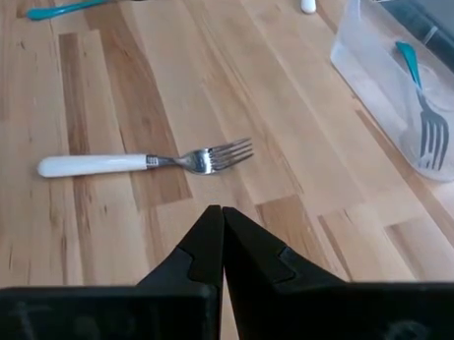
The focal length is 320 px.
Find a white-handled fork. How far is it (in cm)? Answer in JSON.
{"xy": [205, 161], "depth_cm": 26.7}
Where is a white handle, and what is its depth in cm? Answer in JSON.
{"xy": [67, 166], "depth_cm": 25.0}
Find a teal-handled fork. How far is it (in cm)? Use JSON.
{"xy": [36, 14], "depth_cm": 36.2}
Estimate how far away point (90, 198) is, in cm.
24.5
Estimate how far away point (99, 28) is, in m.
0.357
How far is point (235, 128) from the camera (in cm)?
29.0
